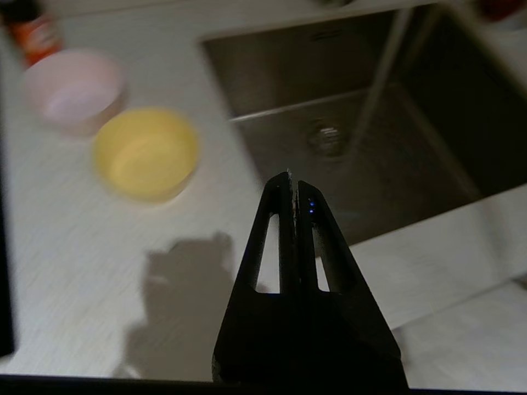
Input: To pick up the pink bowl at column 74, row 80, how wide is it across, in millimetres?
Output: Close to 124 millimetres.
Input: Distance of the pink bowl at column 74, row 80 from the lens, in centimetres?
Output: Somewhere near 51.8 centimetres.
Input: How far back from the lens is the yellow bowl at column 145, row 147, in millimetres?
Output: 474 millimetres from the camera.
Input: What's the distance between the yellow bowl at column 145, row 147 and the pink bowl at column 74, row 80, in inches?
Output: I get 6.5 inches.
